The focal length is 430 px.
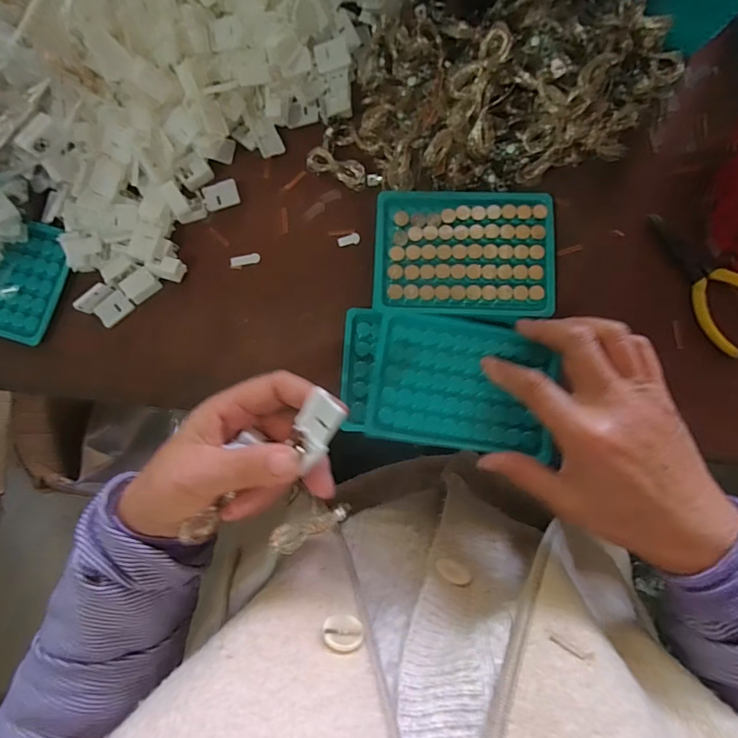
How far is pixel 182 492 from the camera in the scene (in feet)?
0.782

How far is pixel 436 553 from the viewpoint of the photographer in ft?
1.025

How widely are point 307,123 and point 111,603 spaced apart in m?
0.376

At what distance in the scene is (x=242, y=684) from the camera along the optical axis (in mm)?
208

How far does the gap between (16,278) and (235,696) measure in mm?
348

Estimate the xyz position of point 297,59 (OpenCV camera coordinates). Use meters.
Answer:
(-0.056, -0.240, 0.336)

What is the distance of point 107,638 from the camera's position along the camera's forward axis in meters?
0.266

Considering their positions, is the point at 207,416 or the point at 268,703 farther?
the point at 207,416

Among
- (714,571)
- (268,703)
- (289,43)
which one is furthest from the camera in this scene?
(289,43)

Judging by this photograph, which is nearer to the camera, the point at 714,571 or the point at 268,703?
the point at 268,703

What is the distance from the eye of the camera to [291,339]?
1.145 feet

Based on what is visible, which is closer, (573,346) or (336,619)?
(336,619)

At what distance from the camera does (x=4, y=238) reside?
336 mm

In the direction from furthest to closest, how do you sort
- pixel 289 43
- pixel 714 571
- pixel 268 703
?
pixel 289 43 > pixel 714 571 > pixel 268 703

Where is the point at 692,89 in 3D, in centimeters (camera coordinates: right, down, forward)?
(27.0, -23.3, 36.1)

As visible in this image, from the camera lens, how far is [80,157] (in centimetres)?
33.3

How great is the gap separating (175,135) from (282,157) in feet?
0.264

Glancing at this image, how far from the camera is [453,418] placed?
1.025ft

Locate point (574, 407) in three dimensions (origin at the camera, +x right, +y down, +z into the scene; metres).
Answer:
(0.119, 0.022, 0.252)

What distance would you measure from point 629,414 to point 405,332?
151 millimetres

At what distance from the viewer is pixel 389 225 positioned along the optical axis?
1.084ft

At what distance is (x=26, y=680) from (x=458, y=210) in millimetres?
433

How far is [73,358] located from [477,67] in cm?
37.8
